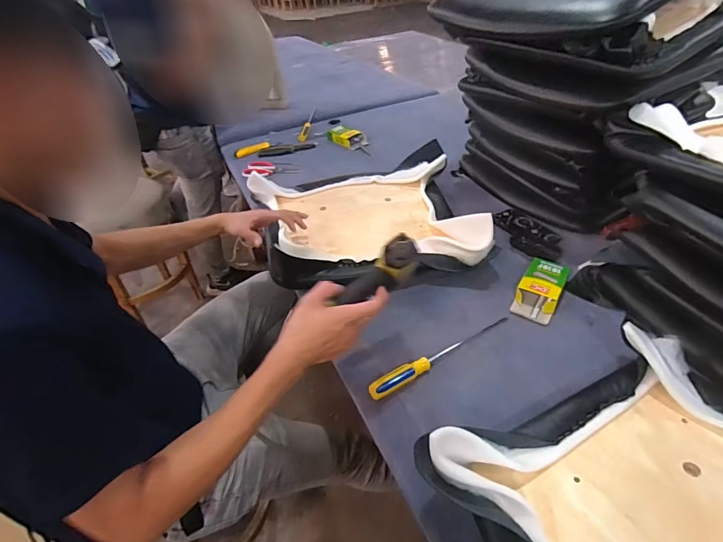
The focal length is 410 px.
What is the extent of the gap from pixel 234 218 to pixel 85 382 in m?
0.461

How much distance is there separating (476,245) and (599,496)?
1.562 ft

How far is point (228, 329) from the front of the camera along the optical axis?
958 mm

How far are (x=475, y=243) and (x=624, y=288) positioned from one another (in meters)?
0.297

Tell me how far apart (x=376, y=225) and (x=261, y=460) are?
572 mm

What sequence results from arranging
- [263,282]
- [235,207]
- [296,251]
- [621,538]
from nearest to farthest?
1. [621,538]
2. [296,251]
3. [263,282]
4. [235,207]

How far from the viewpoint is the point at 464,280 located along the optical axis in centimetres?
91.0

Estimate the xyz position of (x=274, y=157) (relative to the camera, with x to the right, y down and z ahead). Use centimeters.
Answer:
(-31.4, -41.4, 148.9)

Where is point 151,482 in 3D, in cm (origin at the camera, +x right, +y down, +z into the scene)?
(-23.5, 23.7, 46.2)

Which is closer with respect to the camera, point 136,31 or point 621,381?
point 621,381

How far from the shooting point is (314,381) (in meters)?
1.515

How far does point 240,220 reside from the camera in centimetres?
88.6

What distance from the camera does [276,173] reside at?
1.403m

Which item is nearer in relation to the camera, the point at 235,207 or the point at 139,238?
the point at 139,238

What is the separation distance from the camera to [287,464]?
31.99 inches

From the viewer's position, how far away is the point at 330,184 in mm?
1167

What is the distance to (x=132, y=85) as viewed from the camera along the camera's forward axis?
1.337m

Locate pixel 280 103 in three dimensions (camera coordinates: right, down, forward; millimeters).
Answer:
(-350, -723, 1777)

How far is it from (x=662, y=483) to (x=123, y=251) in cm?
98.1

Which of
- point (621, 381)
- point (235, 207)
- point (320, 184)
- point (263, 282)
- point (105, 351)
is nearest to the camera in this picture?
point (105, 351)

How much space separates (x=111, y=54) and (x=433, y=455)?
1.386 m

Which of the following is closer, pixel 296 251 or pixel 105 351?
pixel 105 351

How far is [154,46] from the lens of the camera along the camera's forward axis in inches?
54.37
